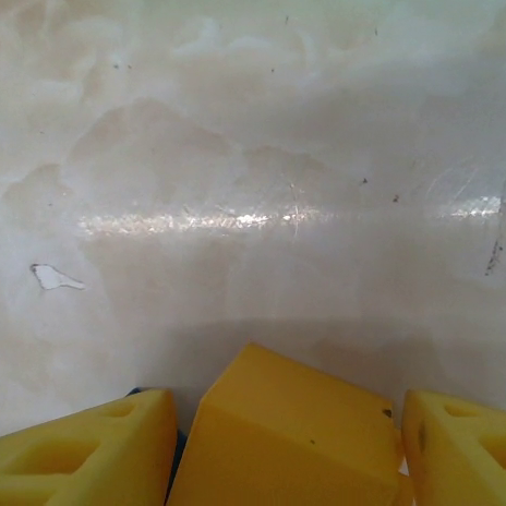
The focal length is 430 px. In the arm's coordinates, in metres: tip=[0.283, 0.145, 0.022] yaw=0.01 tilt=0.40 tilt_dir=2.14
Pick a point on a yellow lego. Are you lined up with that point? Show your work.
Yellow lego: pixel (287, 442)
Where the gripper would land: (289, 411)
Offset right in the image ~ 0.002 m
Offset up in the image ~ 0.001 m
Image right, in the arm's axes = (cos(yaw), sin(yaw)) = (cos(0.01), sin(0.01)) = (1.000, 0.010)
Image up, in the arm's axes = (-sin(yaw), cos(yaw)) = (-0.010, 1.000)
Move = offset right * image right + offset up * image up = 0.002 * (1.000, 0.010) + 0.001 * (-0.010, 1.000) = (0.002, 0.001) m
New position = tip + move = (0.283, 0.145) + (0.002, 0.001) = (0.285, 0.146) m
Length of the move = sqrt(0.002**2 + 0.001**2) = 0.002 m
Lined up (within 0.02 m)? 0.002 < 0.02, so yes
